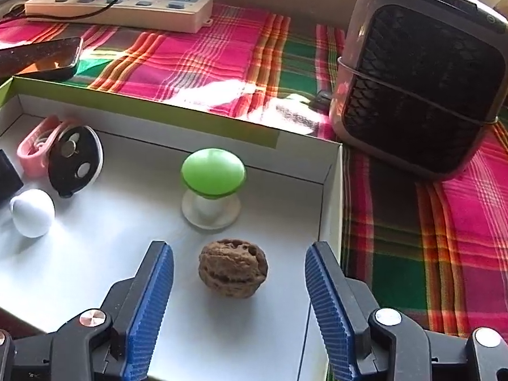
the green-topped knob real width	3 centimeters
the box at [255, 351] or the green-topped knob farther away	the green-topped knob
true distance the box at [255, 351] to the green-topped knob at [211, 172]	9 centimeters
